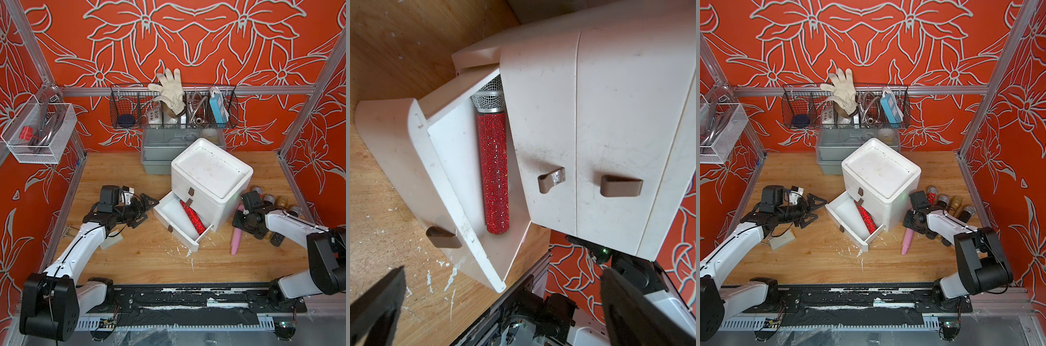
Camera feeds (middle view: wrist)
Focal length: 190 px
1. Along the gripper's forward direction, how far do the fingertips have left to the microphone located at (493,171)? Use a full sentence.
Only counting the approach direction, the microphone located at (493,171) is forward of the fingertip plane by 0.187 m.
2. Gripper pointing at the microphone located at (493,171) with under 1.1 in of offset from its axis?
no
